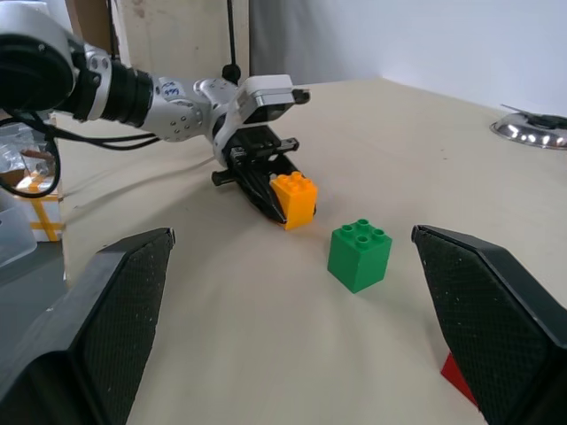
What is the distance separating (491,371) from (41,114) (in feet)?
1.073

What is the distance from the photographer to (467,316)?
7.6 centimetres

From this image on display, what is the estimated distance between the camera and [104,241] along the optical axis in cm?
29.9

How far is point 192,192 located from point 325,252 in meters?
0.174

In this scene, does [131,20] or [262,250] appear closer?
[262,250]

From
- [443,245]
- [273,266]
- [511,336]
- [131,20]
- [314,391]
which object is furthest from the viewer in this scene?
[131,20]

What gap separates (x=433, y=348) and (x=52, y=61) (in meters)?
0.318

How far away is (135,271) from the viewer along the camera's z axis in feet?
0.247

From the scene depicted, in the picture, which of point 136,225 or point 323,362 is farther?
point 136,225

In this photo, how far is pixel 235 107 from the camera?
1.059 ft

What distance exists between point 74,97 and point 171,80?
0.095 metres

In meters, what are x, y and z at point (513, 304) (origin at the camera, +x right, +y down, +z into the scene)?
(0.043, 0.017, 0.063)

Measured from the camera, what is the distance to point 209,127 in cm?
37.1

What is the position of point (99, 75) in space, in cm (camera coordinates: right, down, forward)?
(-15.0, -11.4, 29.0)

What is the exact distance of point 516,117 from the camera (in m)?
0.600

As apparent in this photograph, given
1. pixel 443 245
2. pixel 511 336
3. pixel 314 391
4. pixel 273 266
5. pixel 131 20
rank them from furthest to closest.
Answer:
1. pixel 131 20
2. pixel 273 266
3. pixel 314 391
4. pixel 443 245
5. pixel 511 336

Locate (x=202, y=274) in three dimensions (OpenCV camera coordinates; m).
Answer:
(-0.060, 0.050, 0.276)

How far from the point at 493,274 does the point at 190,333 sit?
0.197 meters

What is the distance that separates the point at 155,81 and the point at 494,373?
0.348 meters

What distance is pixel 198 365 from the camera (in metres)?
0.206

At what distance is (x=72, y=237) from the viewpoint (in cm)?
30.4

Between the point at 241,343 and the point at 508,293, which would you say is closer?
the point at 508,293

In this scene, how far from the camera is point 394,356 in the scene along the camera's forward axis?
0.213 meters
